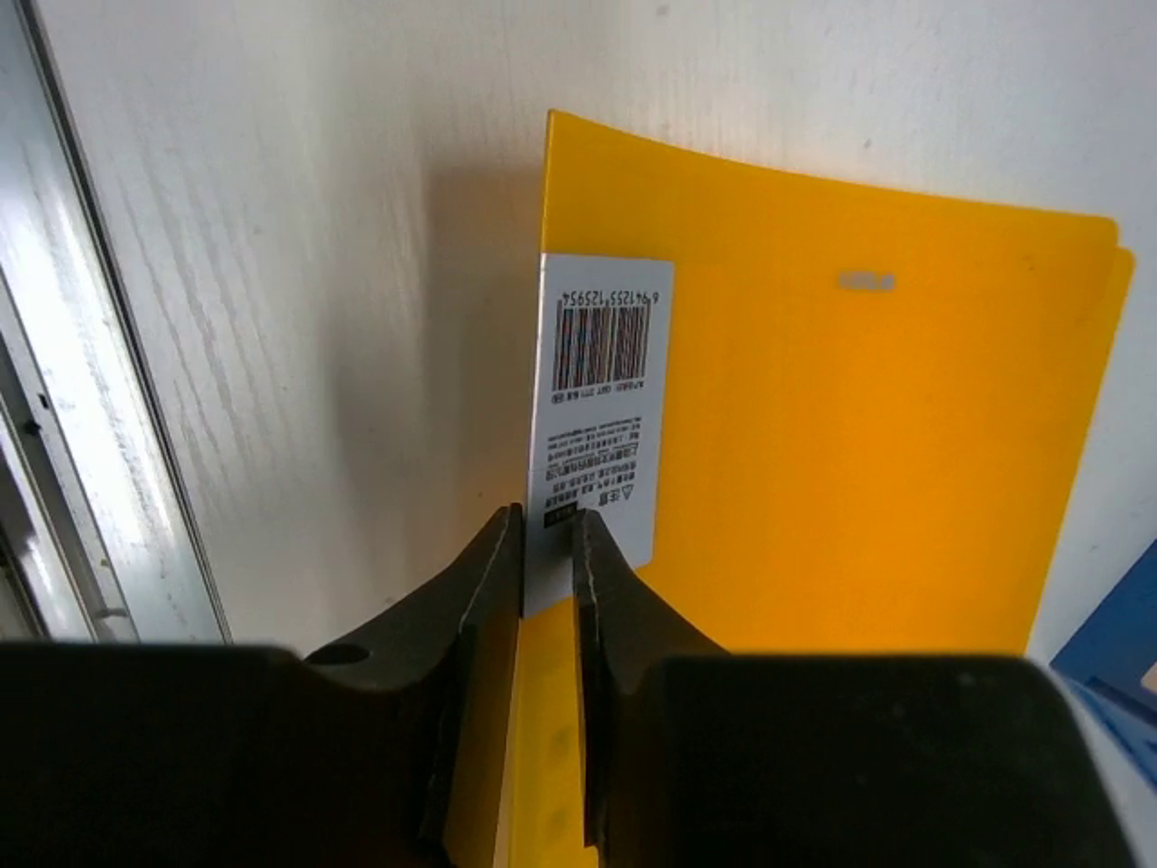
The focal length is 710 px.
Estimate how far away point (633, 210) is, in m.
0.150
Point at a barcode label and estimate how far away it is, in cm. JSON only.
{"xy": [601, 342], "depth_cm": 14.3}
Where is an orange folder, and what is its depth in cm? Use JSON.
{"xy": [890, 353], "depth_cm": 21.5}
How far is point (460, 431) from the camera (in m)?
0.186
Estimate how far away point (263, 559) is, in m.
0.178
